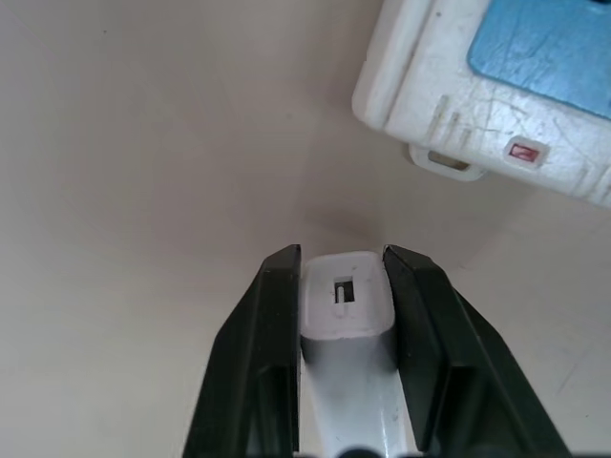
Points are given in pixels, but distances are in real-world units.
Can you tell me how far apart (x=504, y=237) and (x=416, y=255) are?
0.133 feet

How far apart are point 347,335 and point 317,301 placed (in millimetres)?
11

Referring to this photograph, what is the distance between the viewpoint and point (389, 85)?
0.074 m

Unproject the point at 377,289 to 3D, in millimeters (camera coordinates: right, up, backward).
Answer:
(17, -14, -87)

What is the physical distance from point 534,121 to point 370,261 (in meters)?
0.047

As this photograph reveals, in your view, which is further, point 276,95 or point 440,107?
point 276,95

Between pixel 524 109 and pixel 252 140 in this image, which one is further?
pixel 252 140

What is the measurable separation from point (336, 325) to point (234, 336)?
23 millimetres

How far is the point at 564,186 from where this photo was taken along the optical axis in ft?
0.252

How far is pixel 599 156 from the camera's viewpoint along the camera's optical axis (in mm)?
73

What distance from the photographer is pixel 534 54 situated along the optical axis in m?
0.067

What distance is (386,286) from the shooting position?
8.8cm

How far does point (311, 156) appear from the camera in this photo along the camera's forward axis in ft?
0.356

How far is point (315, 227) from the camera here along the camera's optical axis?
0.119 meters

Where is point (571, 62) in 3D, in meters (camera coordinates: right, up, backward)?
(0.049, 0.031, -0.067)

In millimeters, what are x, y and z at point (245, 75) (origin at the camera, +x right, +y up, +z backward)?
(-16, 42, -100)

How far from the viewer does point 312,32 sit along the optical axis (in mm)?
94

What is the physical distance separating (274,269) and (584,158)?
6.8 cm

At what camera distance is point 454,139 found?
0.076m

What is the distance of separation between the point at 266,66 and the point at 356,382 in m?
0.083

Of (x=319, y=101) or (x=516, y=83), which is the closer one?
(x=516, y=83)
